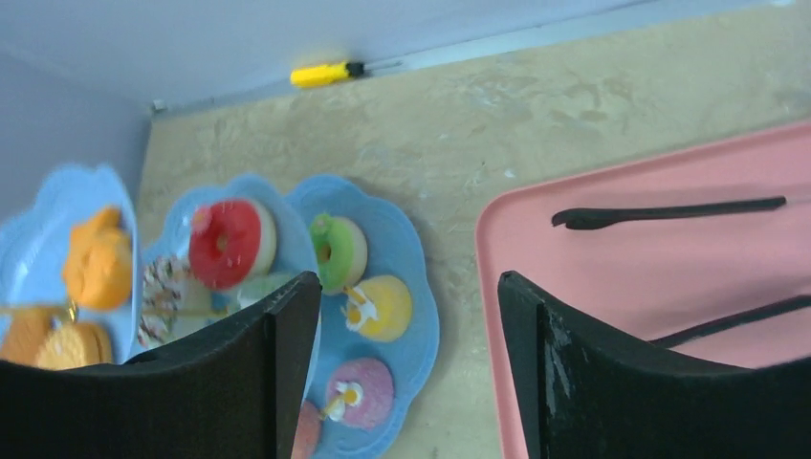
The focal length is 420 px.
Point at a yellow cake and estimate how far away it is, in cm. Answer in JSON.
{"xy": [382, 306], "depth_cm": 32.7}
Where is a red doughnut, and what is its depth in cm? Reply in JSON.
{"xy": [228, 242], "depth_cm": 26.2}
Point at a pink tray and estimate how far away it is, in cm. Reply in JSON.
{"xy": [669, 268], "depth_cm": 27.0}
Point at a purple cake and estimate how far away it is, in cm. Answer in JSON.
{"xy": [362, 392], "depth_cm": 31.6}
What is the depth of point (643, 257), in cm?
27.8
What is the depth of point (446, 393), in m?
0.324
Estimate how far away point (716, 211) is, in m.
0.261
